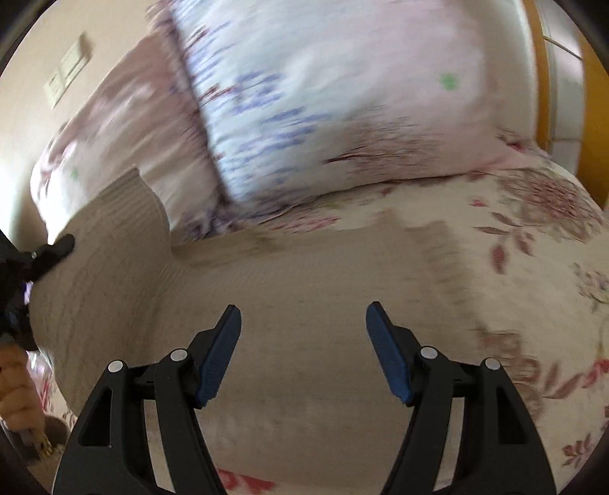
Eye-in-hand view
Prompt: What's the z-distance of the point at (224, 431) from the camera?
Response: 13.1 centimeters.

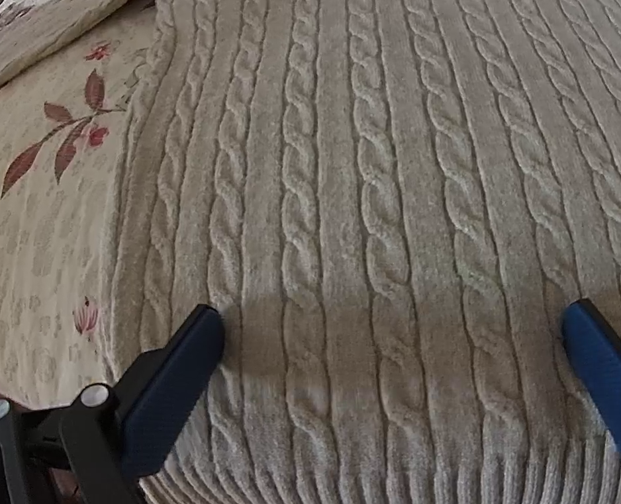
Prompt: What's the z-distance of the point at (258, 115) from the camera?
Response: 15.1 centimeters.

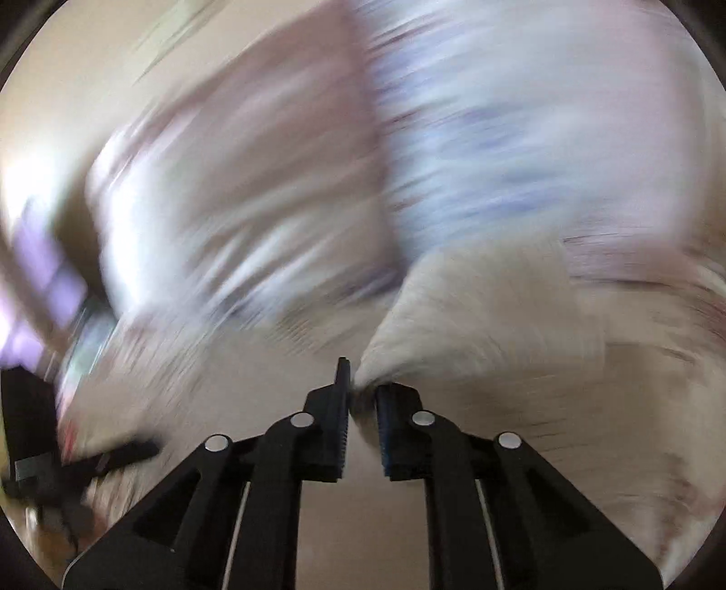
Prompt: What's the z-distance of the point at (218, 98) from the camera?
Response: 20.6 centimeters.

